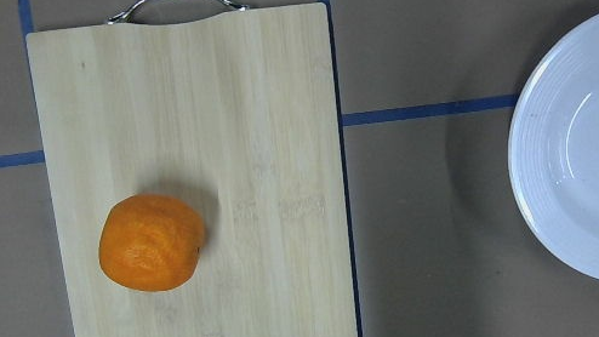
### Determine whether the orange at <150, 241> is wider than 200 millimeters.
No.

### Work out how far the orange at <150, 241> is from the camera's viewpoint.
402 millimeters.

